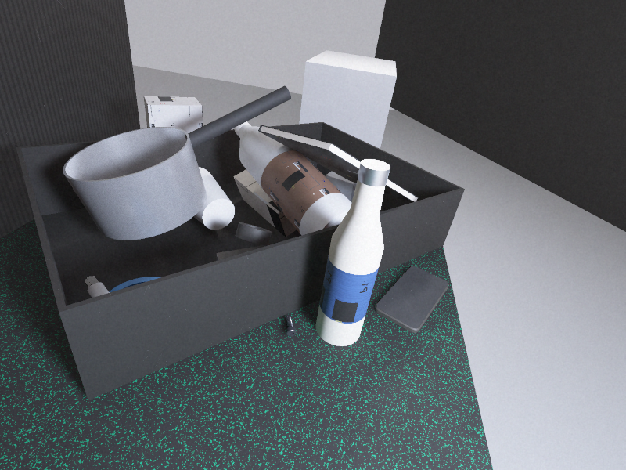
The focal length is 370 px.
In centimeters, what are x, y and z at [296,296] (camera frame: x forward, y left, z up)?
(49.1, 2.2, -8.3)

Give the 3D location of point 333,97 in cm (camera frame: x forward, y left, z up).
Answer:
(165.6, -9.4, 62.3)

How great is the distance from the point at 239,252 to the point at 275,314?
0.10 meters

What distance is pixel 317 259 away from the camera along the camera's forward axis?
1.567 ft

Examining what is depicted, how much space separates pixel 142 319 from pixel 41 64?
669mm

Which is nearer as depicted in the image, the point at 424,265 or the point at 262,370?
the point at 262,370

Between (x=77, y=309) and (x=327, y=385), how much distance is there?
26.0cm

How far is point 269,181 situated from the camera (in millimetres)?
569

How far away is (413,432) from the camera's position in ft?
1.24

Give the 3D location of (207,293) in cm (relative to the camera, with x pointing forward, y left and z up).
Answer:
(38.9, 11.2, -6.2)

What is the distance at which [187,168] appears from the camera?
1.666 ft

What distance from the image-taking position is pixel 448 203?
628 mm

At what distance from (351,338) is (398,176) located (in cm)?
39.6

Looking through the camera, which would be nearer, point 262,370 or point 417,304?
point 262,370

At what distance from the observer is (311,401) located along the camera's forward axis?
0.39 metres

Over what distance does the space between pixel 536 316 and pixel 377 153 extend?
1299 mm

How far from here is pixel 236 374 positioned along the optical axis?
40.8cm

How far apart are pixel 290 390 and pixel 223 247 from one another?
0.922 feet

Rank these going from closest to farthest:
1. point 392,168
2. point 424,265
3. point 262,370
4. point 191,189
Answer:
point 262,370
point 191,189
point 424,265
point 392,168

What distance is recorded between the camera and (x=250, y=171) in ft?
2.01

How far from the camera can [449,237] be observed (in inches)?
82.58

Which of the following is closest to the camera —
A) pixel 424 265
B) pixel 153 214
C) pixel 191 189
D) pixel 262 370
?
pixel 262 370

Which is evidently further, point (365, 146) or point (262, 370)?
point (365, 146)
